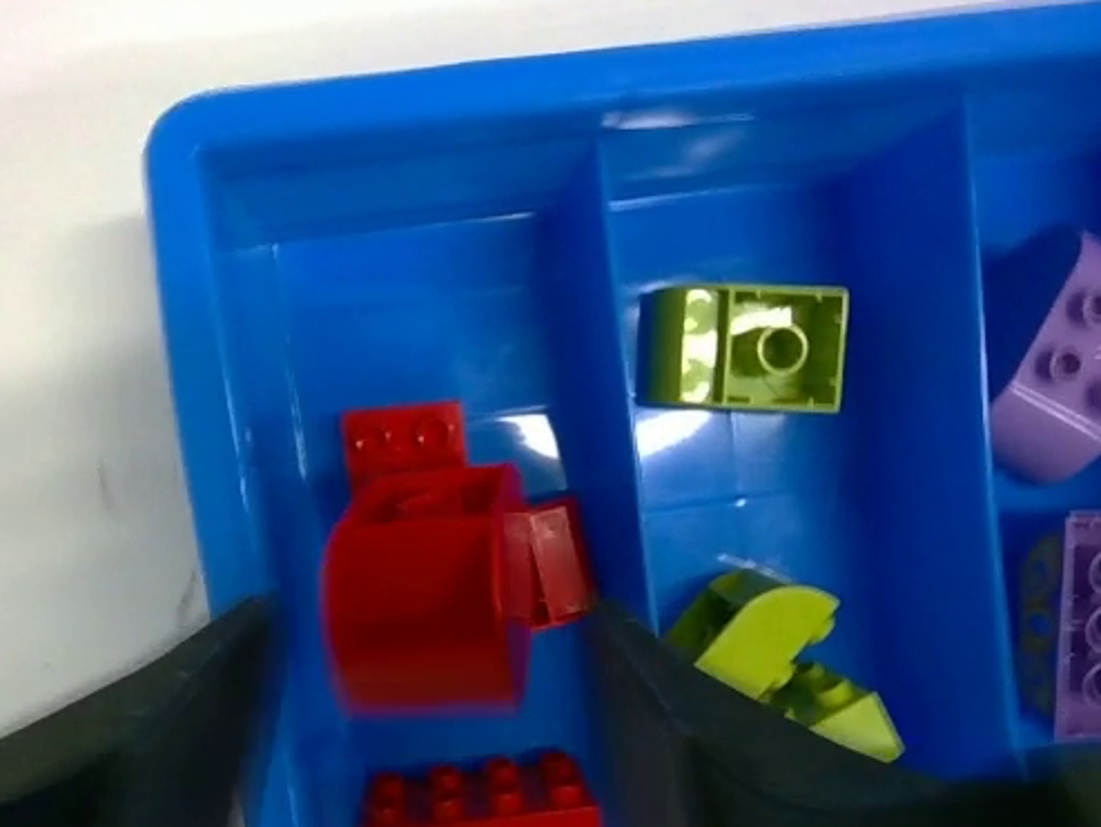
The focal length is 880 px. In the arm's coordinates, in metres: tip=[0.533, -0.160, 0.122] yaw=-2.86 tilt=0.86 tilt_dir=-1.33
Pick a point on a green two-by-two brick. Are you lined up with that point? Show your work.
Green two-by-two brick: at (723, 346)
Where the gripper would land, going straight down: (427, 613)
Offset right in the picture: about 0.078 m
Offset up in the picture: about 0.059 m
Picture right, in the arm's axes = (cos(yaw), sin(yaw)) = (cos(-2.86), sin(-2.86)) = (-0.961, -0.278)
Picture up, in the arm's axes = (-sin(yaw), cos(yaw)) = (0.278, -0.961)
Move = offset right * picture right + offset up * picture up = 0.078 * (-0.961, -0.278) + 0.059 * (0.278, -0.961) = (-0.059, -0.078) m
Target = tip + move = (0.533, -0.160) + (-0.059, -0.078) = (0.474, -0.238) m
Length of the move = sqrt((-0.059)^2 + (-0.078)^2) = 0.098 m
Lined up (within 0.02 m)? 0.098 >= 0.02, so no
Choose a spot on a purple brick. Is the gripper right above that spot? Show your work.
Purple brick: at (1055, 415)
Where the gripper would land, going straight down: (427, 613)
Offset right in the picture: about 0.156 m
Offset up in the picture: about 0.039 m
Picture right, in the arm's axes = (cos(yaw), sin(yaw)) = (cos(-2.86), sin(-2.86)) = (-0.961, -0.278)
Picture up, in the arm's axes = (-sin(yaw), cos(yaw)) = (0.278, -0.961)
Move = offset right * picture right + offset up * picture up = 0.156 * (-0.961, -0.278) + 0.039 * (0.278, -0.961) = (-0.139, -0.081) m
Target = tip + move = (0.533, -0.160) + (-0.139, -0.081) = (0.394, -0.241) m
Length of the move = sqrt((-0.139)^2 + (-0.081)^2) = 0.161 m
Lined up (within 0.02 m)? 0.161 >= 0.02, so no
